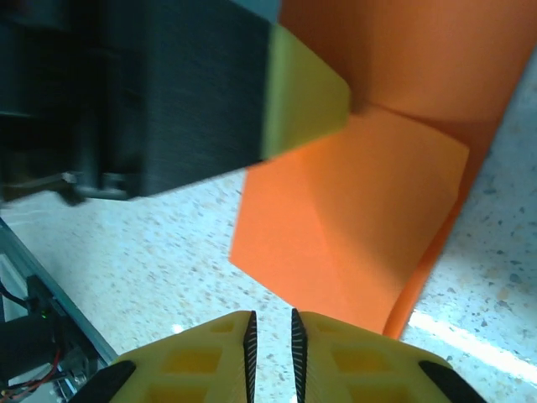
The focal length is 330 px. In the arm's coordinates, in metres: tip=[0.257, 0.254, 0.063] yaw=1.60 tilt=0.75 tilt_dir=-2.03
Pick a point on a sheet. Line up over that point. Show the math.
Sheet: pixel (353, 210)
Going straight down, the gripper lands at: (358, 275)
Error right in the picture: about -0.002 m
Error up in the picture: about 0.027 m
Picture right, in the arm's axes = (cos(yaw), sin(yaw)) = (cos(1.60), sin(1.60)) = (-0.029, 1.000)
Picture up, in the arm's axes = (-sin(yaw), cos(yaw)) = (-1.000, -0.029)
Move = error right * picture right + error up * picture up = -0.002 * (-0.029, 1.000) + 0.027 * (-1.000, -0.029) = (-0.027, -0.003) m
Goal = tip + move = (0.257, 0.254) + (-0.027, -0.003) = (0.230, 0.251) m
Length of the move = sqrt((-0.027)^2 + (-0.003)^2) = 0.027 m
Already lined up (within 0.02 m)? 0.027 >= 0.02, so no
